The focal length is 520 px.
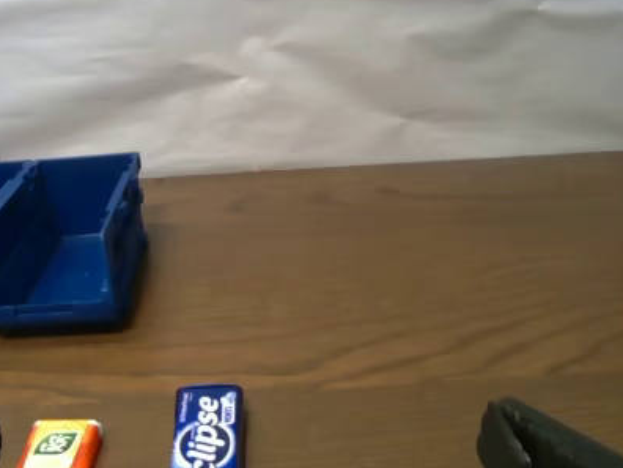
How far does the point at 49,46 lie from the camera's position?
0.512 metres

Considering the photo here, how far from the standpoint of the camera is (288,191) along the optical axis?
0.578 metres

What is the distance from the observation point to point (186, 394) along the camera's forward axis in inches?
11.32

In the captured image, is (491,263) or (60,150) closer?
(491,263)

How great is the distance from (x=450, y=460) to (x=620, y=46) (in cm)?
54.2

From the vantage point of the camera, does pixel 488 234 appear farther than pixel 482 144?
No

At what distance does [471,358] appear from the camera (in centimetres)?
35.7

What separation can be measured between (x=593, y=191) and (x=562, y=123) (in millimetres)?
115

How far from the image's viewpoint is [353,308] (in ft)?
1.313

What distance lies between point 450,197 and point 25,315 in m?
0.428

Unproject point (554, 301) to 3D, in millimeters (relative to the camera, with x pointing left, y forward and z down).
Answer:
(-182, 414, 51)

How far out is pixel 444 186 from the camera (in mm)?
595

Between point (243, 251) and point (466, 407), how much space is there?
231 mm

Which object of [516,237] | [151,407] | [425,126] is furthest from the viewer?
[425,126]

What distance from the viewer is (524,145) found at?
66.8 centimetres

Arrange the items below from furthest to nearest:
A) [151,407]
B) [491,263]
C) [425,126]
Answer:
[425,126], [491,263], [151,407]

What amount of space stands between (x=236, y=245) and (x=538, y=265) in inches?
10.24

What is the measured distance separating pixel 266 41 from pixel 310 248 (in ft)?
0.770

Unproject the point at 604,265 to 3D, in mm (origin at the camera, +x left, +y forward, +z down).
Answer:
(-241, 460, 26)

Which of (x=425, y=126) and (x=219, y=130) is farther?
(x=425, y=126)

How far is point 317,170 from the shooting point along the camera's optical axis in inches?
24.71

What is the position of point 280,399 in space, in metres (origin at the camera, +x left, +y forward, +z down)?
(0.020, 0.319, 0.103)

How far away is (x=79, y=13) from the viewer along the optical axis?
501 millimetres
